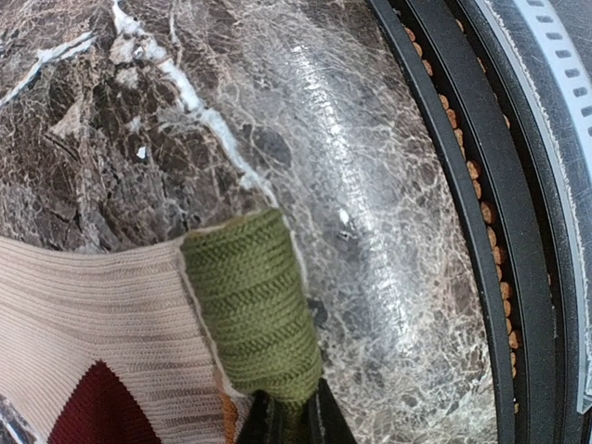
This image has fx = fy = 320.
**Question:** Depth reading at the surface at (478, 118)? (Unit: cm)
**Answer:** Looks like 10.9 cm.

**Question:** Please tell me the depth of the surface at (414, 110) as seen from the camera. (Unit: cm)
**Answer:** 10.6 cm or so.

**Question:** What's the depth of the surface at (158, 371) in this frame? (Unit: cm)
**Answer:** It's roughly 9.2 cm from the lens.

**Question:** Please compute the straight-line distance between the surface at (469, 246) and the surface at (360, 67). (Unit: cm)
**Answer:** I get 7.7 cm.

